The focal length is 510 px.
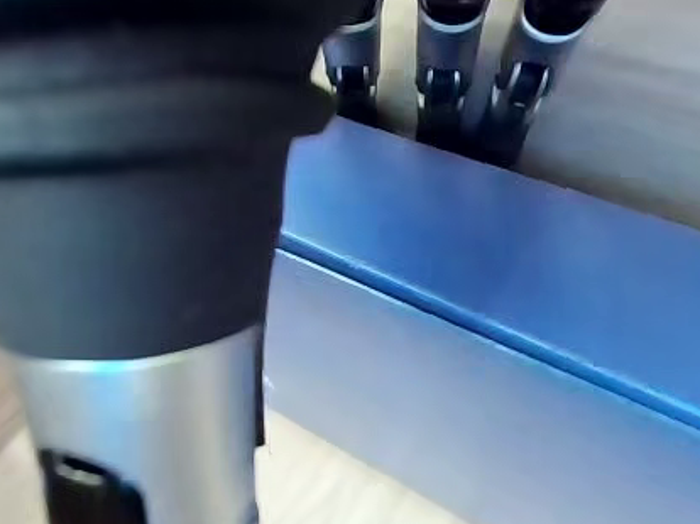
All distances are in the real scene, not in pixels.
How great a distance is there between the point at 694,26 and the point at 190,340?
122mm

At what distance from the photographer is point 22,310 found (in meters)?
0.060

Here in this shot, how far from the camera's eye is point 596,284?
10.6 centimetres

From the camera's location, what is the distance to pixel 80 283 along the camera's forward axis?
56mm

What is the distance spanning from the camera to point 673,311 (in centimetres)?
10.3

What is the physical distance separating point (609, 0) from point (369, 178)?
6.8cm

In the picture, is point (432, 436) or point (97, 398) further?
point (432, 436)

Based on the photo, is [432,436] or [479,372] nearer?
[479,372]

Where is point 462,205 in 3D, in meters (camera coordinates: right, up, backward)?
(0.027, 0.014, -0.119)

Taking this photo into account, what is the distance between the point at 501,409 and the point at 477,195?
57 millimetres

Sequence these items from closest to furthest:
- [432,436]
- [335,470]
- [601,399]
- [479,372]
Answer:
1. [601,399]
2. [479,372]
3. [432,436]
4. [335,470]

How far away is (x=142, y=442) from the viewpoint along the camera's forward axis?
0.065m

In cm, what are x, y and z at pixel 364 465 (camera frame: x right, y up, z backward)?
(0.9, -12.1, -30.6)

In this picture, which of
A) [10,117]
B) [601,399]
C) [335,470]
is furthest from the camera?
[335,470]

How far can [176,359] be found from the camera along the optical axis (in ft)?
0.203

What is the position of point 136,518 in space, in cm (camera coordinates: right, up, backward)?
(-2.8, -3.4, -6.8)

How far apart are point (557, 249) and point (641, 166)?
51 millimetres

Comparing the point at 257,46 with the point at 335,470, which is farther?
the point at 335,470

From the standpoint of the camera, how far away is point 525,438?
0.461 feet

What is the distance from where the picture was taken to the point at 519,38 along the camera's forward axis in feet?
0.359

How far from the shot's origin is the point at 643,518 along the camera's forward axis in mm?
144

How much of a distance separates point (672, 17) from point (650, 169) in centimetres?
4.3

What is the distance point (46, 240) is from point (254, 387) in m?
0.034
